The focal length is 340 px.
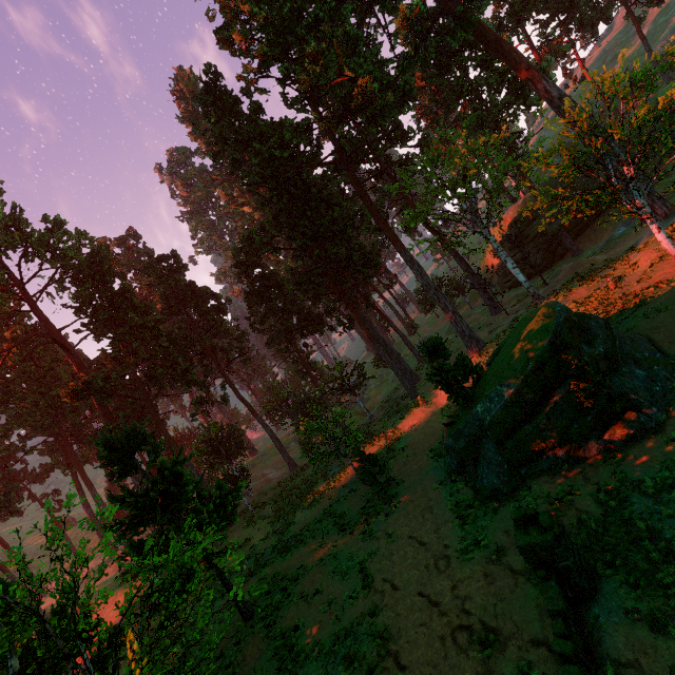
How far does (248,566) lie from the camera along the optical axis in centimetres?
2166

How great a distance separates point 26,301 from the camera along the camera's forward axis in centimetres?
3506

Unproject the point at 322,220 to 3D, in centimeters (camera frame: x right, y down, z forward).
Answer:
(-131, -995, 2881)

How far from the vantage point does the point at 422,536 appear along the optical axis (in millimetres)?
15062

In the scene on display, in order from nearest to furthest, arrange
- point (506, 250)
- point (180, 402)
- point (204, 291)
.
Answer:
point (204, 291) → point (506, 250) → point (180, 402)

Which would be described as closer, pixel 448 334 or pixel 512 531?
pixel 512 531

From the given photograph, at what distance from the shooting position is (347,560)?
1655 centimetres

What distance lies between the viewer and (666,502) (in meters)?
9.78

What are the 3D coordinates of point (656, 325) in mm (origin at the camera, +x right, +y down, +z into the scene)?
(13773, -524, 14570)

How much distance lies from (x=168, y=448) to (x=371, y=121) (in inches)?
1816

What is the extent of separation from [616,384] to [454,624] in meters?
10.2

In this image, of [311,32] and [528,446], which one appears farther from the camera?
[311,32]

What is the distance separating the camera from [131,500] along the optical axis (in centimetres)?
1468

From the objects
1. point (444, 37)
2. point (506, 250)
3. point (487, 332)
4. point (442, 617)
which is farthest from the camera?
point (506, 250)

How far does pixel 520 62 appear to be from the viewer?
25344mm

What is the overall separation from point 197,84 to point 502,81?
60911 millimetres

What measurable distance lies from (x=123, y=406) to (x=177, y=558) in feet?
152

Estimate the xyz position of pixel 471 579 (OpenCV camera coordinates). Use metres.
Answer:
(4.68, 8.43, 11.76)

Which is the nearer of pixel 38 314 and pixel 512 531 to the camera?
pixel 512 531

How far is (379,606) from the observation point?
42.8 ft

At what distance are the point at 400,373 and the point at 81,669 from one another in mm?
26290

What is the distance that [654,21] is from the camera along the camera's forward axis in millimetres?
53156

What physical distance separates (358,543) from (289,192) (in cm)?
2823
